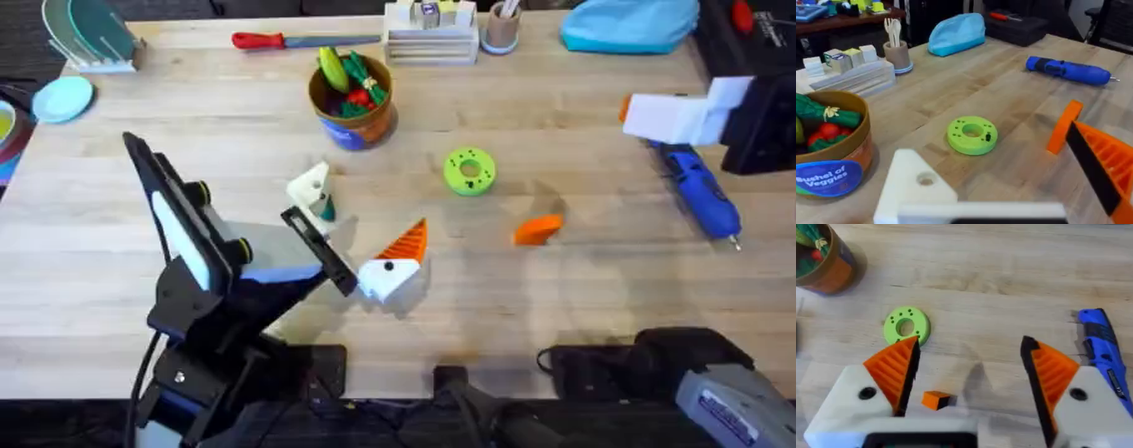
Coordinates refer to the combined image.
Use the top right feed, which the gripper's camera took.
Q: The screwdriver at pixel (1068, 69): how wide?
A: Around 4.4cm
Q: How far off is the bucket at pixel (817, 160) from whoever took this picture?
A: Around 26.2cm
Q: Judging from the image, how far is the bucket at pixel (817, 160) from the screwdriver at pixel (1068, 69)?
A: Around 58.1cm
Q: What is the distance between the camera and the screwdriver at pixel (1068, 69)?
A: Around 60.4cm
